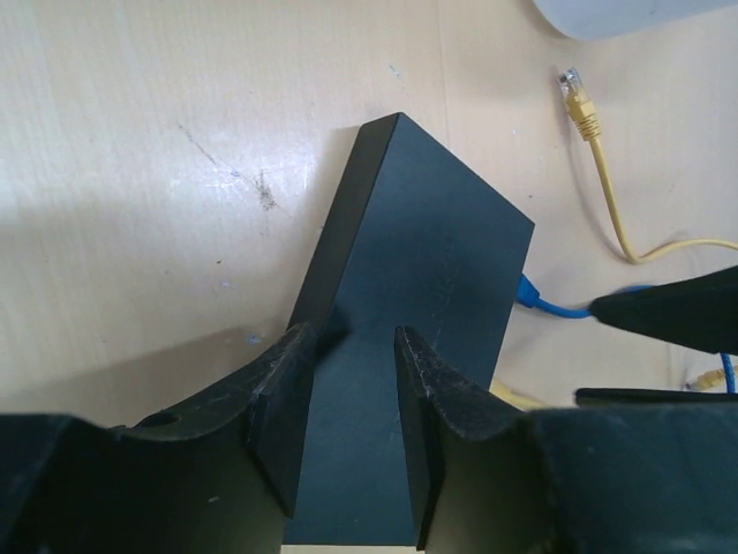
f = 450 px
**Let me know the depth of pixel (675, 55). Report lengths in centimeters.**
roughly 37.4 cm

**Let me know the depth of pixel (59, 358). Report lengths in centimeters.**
roughly 12.9 cm

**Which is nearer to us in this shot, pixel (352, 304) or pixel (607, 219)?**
pixel (352, 304)

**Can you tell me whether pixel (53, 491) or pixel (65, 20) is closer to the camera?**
pixel (53, 491)

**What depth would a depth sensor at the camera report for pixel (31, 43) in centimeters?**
roughly 12.0 cm

